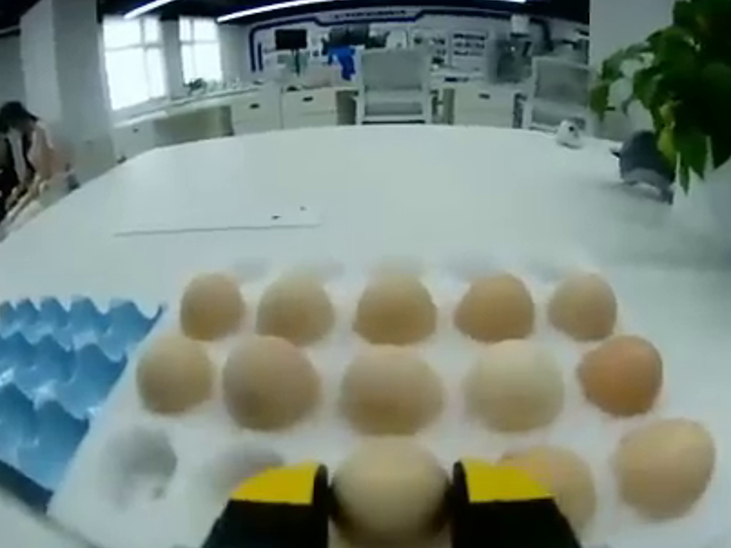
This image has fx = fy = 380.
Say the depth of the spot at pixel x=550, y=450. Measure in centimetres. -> Depth: 11.4 centimetres.
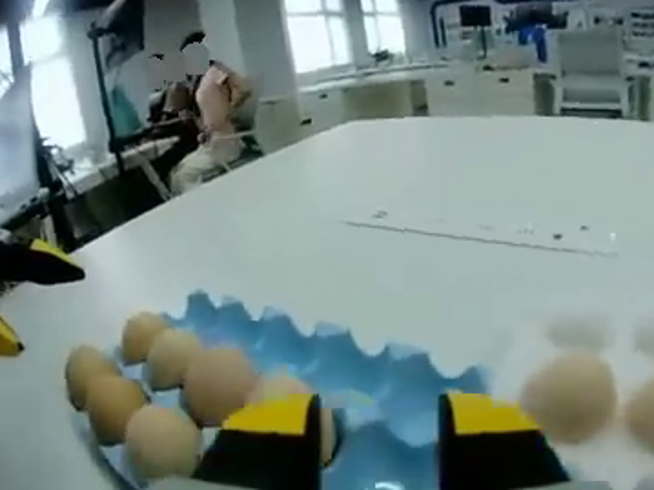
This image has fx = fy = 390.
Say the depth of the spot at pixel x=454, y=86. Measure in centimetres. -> Depth: 234.8 centimetres.
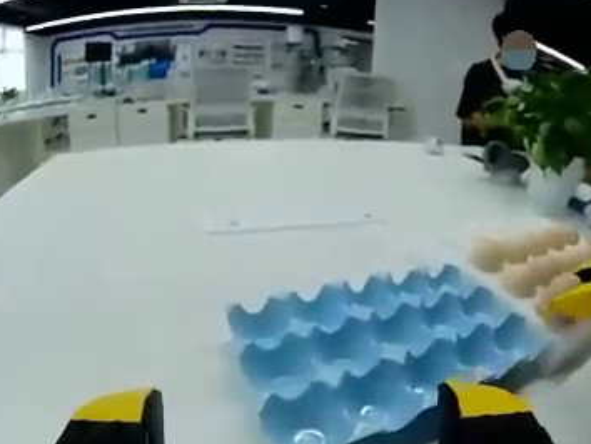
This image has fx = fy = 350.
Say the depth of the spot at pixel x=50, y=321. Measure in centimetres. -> Depth: 27.0 centimetres.
